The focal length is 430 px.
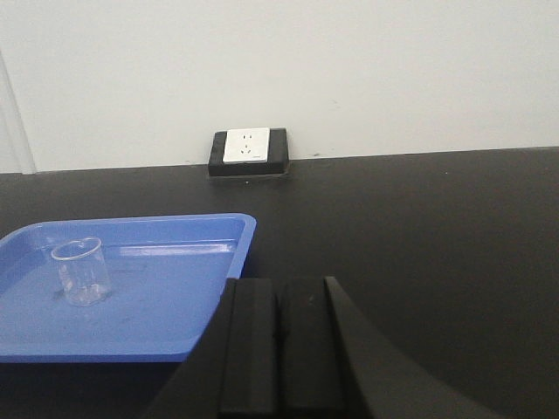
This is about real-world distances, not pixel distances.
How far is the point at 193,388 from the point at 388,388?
1.30 inches

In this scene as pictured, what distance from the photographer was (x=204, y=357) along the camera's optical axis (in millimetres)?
85

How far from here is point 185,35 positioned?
83.4 centimetres

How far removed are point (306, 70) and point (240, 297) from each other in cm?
77.6

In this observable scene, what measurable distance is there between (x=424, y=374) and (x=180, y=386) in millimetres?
43

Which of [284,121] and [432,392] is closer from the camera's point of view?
[432,392]

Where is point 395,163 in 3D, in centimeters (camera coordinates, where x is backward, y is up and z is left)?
(-81.0, 6.0, -21.8)

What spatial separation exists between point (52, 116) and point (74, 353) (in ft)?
2.362

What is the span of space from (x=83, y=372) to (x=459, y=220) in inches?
18.34

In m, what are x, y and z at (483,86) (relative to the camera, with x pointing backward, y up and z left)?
(-0.808, 0.202, -0.380)

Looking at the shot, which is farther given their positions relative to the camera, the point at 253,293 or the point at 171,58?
the point at 171,58

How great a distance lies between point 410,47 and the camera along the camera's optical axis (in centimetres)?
79.7

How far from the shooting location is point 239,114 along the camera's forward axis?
881 mm

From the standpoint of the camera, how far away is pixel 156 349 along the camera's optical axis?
0.351 metres

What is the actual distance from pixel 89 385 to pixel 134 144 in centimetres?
65.1

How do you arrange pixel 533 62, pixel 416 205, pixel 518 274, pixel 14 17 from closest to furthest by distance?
pixel 518 274, pixel 416 205, pixel 533 62, pixel 14 17

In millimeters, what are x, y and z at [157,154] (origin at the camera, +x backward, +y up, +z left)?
(-934, 88, 262)

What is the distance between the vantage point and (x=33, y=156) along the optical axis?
96.9cm

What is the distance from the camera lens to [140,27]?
83.8 centimetres

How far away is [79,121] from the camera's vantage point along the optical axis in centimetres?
92.4

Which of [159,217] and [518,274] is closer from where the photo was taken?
[518,274]

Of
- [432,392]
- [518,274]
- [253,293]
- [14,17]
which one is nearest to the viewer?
[432,392]

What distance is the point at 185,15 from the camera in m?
0.820
